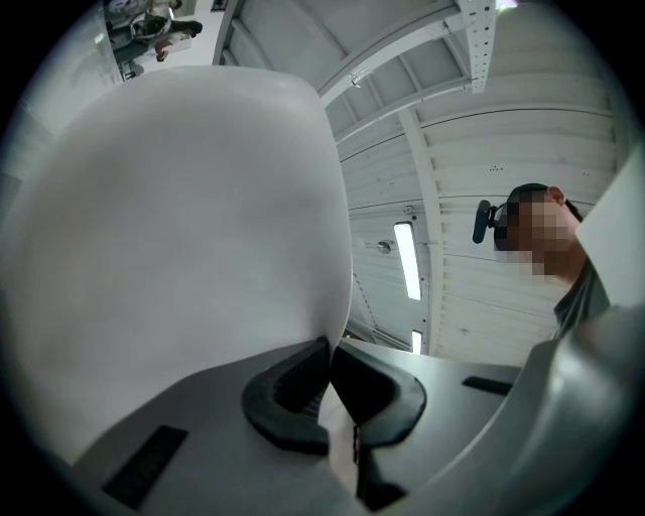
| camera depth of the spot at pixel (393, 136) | 1102 millimeters |
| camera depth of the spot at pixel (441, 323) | 1874 millimeters |
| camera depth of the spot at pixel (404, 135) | 1033 millimeters |
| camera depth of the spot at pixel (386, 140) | 1170 millimeters |
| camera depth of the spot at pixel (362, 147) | 1374 millimeters |
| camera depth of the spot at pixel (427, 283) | 1756 millimeters |
